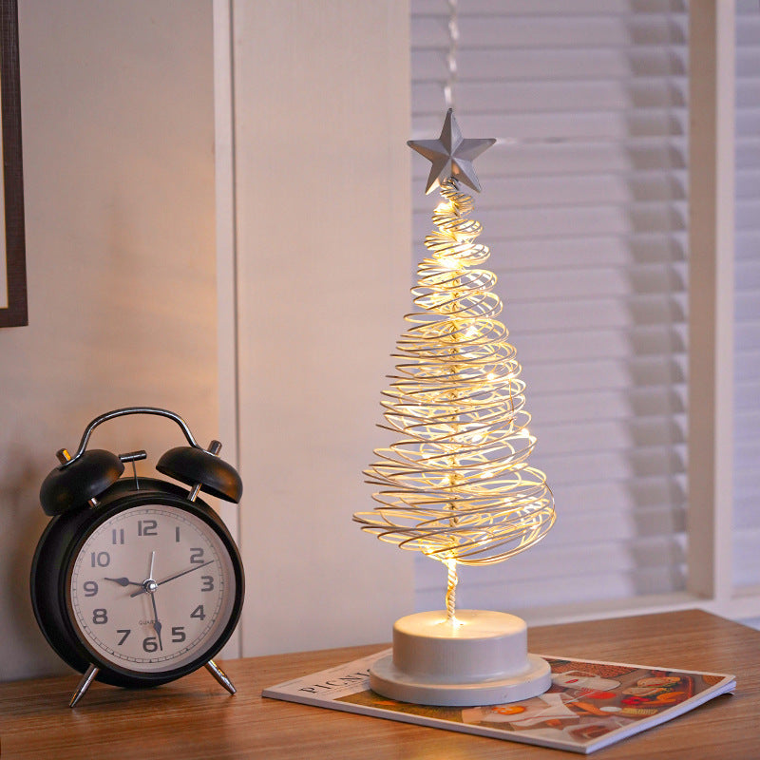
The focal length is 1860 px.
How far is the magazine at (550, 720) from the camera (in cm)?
102.2
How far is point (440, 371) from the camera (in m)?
1.043
